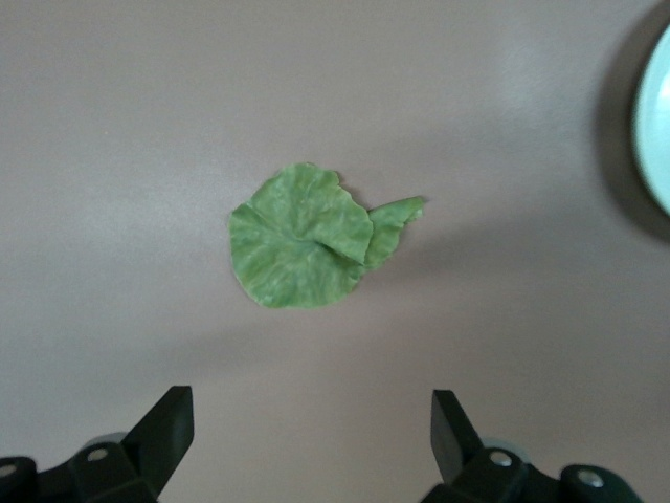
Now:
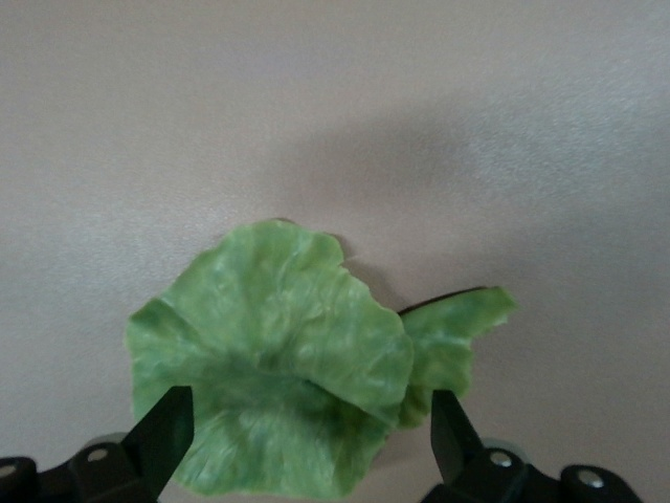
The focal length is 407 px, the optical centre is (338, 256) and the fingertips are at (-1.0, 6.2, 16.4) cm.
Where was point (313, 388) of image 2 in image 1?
[324, 247]
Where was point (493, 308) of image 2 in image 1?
[413, 206]
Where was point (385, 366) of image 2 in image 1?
[358, 234]
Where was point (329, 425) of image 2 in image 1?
[331, 267]
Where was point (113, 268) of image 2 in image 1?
[222, 188]
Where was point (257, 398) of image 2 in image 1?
[295, 254]
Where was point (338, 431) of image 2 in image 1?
[336, 270]
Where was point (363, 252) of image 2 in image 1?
[349, 180]
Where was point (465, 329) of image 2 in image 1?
[399, 217]
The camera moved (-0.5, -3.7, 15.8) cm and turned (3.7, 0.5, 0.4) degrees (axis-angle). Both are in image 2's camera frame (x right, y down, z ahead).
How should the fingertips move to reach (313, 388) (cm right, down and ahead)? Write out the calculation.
Match in image 1: (324, 247)
Lens distortion: small
Corrected for the turn = (324, 247) rotated by (-3.7, -0.5, -0.4) degrees = (320, 273)
Disparity in y = 273 - 388 = -115 px
Pixels from centre = 273 - 256 = 17 px
Depth = (focal length * move down - pixels from centre * move ahead) / disparity = (407 * (-3.7) - 17 * 15.8) / (-115) = (-1505.9 - 268.6) / (-115) = -1774.5 / (-115) = 15.4 cm
Right of the camera = (x - centre x) * depth / focal length = (313 - 338) * 15.4 / 407 = -0.9 cm
Down from the camera = (y - centre y) * depth / focal length = (388 - 256) * 15.4 / 407 = 5.0 cm
Offset = (right, down, depth) - fingertips = (-0.9, 5.0, 15.4) - (-1.0, 6.2, 16.4) = (0.1, -1.2, -1.0) cm
If I closed now, would that point be between the fingertips? maybe
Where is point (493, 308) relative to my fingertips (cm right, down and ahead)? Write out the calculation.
Match in image 1: (413, 206)
Lens distortion: small
Corrected for the turn = (413, 206) rotated by (-3.7, -0.5, -0.4) degrees = (409, 232)
Disparity in x = 409 - 493 = -84 px
Pixels from centre = 409 - 338 = 71 px
Depth = (focal length * move right - pixels from centre * move ahead) / disparity = (407 * (-0.5) - 71 * 15.8) / (-84) = (-203.5 - 1121.8) / (-84) = -1325.3 / (-84) = 15.8 cm
Right of the camera = (x - centre x) * depth / focal length = (493 - 338) * 15.8 / 407 = 6.0 cm
Down from the camera = (y - centre y) * depth / focal length = (308 - 256) * 15.8 / 407 = 2.0 cm
Offset = (right, down, depth) - fingertips = (6.0, 2.0, 15.8) - (-1.0, 6.2, 16.4) = (7.0, -4.2, -0.6) cm
If I closed now, would that point be between the fingertips? no
